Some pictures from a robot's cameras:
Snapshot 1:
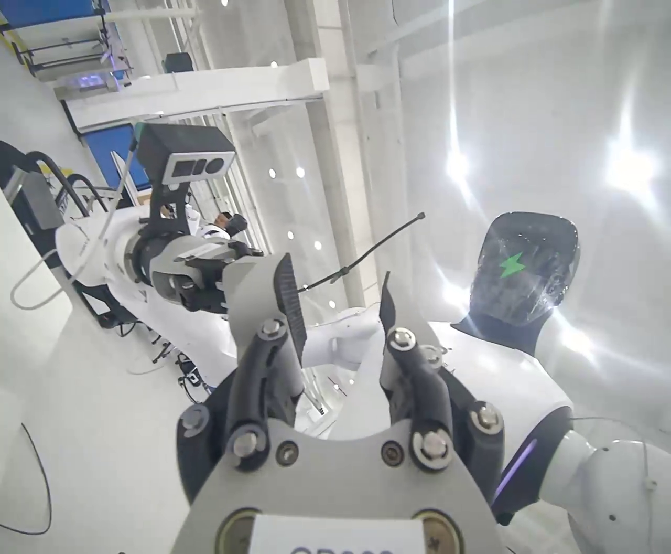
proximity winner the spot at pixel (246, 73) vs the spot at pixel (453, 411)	The spot at pixel (453, 411).
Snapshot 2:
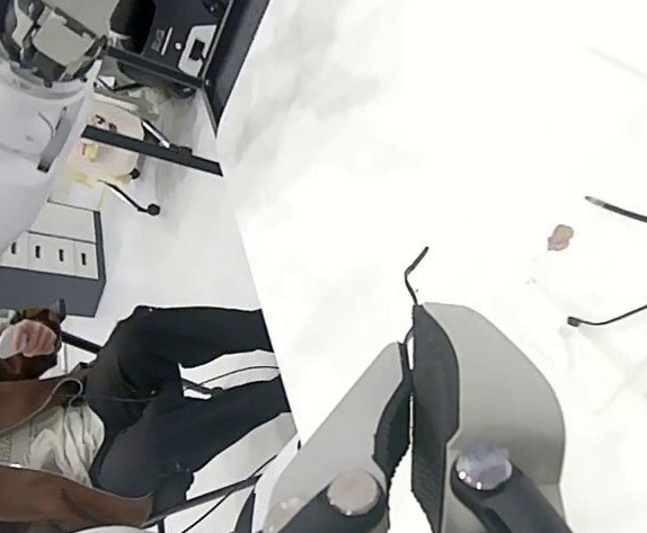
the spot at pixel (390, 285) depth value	32cm.
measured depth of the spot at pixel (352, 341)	35cm.
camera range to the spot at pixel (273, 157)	48cm.
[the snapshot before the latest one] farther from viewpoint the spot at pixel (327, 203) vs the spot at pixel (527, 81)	The spot at pixel (327, 203).
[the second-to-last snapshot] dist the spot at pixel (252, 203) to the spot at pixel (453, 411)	666cm.
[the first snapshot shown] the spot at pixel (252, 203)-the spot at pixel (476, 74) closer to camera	The spot at pixel (476, 74).
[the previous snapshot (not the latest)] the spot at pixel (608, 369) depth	256cm.
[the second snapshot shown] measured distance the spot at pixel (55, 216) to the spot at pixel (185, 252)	130cm.
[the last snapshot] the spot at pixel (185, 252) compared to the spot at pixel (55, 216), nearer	The spot at pixel (185, 252).
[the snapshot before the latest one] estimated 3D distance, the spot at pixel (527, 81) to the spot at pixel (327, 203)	348cm.
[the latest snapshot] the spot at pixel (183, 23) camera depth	213cm.
